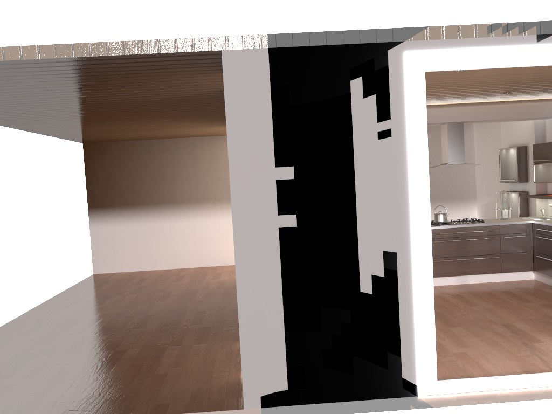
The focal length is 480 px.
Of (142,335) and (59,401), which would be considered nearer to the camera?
(59,401)

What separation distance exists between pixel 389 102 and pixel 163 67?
1.83 meters

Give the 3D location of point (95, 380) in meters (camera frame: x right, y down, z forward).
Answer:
(-1.64, 1.59, 4.36)

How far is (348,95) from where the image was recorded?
3.55 metres

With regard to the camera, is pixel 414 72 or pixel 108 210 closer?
pixel 414 72

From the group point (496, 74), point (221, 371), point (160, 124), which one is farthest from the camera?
point (160, 124)

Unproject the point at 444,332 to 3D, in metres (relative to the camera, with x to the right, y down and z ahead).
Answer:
(1.80, 1.34, 5.10)

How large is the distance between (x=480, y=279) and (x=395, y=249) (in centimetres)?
426

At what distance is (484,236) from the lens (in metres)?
7.09

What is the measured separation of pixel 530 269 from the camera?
23.4 feet

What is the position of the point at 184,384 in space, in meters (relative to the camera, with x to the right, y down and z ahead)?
(-0.80, 1.55, 4.17)

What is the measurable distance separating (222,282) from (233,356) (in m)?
3.58

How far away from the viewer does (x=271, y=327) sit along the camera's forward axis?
143 inches

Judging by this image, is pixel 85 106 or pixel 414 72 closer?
pixel 414 72

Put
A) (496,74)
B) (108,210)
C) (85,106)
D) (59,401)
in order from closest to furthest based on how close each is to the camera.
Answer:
1. (59,401)
2. (496,74)
3. (85,106)
4. (108,210)

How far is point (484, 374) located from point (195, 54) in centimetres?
350

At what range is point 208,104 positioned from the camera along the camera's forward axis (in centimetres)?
585

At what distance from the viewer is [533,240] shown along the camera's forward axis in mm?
7106

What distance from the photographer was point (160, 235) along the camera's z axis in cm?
992

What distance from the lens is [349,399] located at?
3673mm

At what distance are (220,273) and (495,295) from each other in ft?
16.0

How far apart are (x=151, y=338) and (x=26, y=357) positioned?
4.27ft

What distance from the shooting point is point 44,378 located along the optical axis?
176 inches
